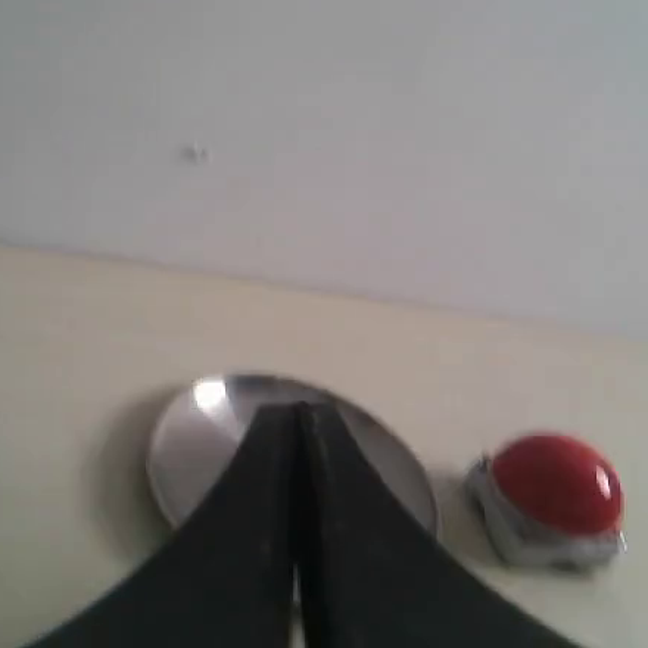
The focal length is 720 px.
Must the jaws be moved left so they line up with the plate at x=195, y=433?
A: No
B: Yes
B
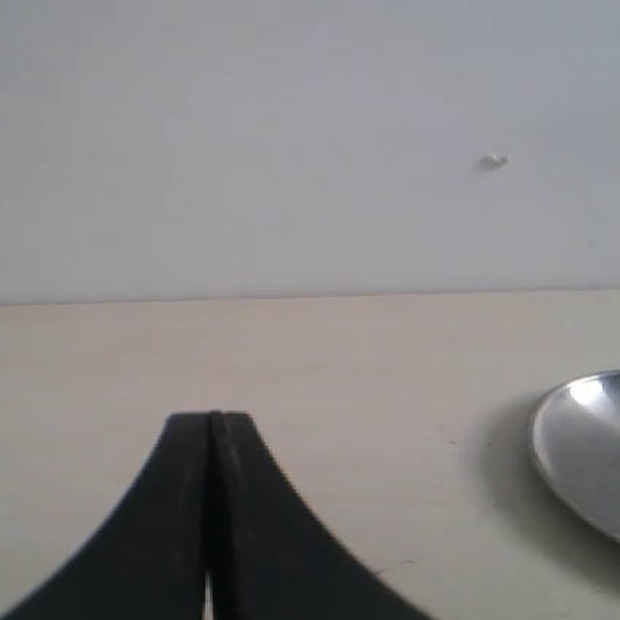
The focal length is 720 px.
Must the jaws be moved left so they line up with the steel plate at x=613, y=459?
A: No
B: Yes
A
